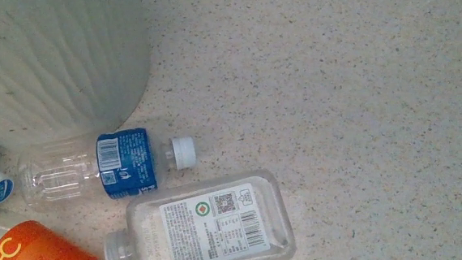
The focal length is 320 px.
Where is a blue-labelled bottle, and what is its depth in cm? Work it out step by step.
Location: (122, 163)
Edges: (19, 181), (194, 151)
Span in pixels = √((194 − 19)² + (181 − 151)²) = 178 px
True span ≈ 15.7 cm
Depth = focal length × true span / span in pixels = 320 × 15.7 / 178 = 28.2 cm
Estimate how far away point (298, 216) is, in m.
0.328
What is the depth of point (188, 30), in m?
0.397
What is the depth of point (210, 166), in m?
0.344
